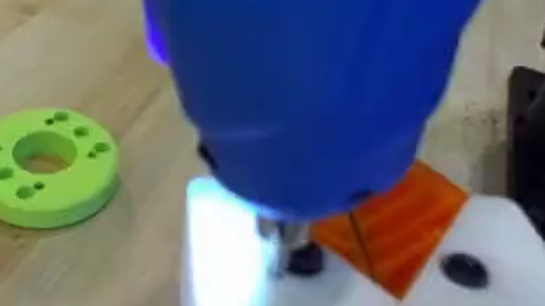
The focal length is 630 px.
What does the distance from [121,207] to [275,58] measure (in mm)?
293

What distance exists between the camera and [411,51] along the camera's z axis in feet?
0.318

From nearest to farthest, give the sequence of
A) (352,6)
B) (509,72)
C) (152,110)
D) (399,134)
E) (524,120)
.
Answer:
(352,6)
(399,134)
(152,110)
(524,120)
(509,72)

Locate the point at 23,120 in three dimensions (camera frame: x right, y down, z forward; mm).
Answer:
(-154, -19, 376)

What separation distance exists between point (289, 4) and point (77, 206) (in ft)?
0.915

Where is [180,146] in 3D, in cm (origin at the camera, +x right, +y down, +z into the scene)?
(-6.2, -0.4, 42.2)

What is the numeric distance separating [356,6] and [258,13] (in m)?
0.014

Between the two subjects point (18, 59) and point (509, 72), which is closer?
point (18, 59)

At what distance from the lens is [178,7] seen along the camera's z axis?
0.098 metres

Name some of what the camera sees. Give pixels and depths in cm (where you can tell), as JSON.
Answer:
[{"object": "green disc", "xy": [44, 164], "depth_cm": 37.6}, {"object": "small dark screw", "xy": [298, 254]}]

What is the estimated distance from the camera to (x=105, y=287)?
32.7 cm

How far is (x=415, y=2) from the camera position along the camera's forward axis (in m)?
0.091

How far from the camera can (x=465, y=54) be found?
0.603 metres

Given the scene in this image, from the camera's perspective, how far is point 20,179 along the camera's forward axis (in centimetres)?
34.1

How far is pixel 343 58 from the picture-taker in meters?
0.094

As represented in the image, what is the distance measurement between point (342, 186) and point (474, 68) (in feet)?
1.660

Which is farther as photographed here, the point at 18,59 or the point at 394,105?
the point at 18,59

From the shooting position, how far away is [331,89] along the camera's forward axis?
0.318ft
